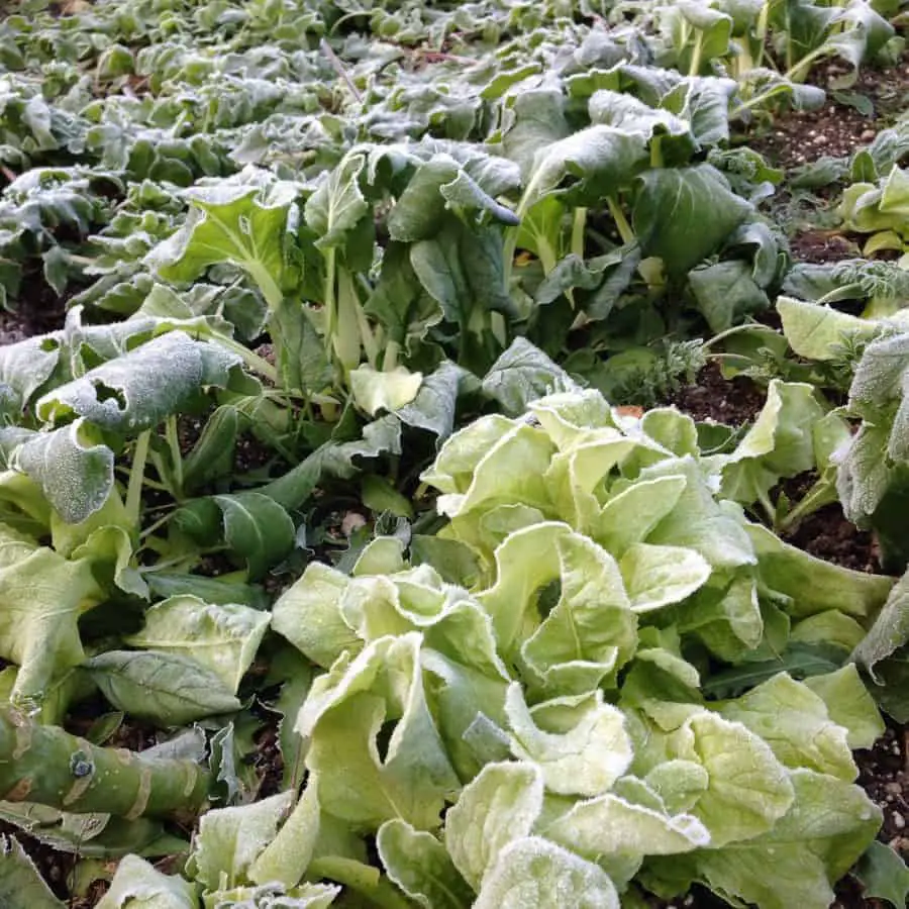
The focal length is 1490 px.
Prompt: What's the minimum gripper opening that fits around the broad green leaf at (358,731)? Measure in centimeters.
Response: about 7.2 centimetres

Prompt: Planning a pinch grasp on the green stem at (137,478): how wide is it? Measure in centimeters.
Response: about 1.1 centimetres

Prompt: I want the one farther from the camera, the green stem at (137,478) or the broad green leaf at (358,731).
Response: the green stem

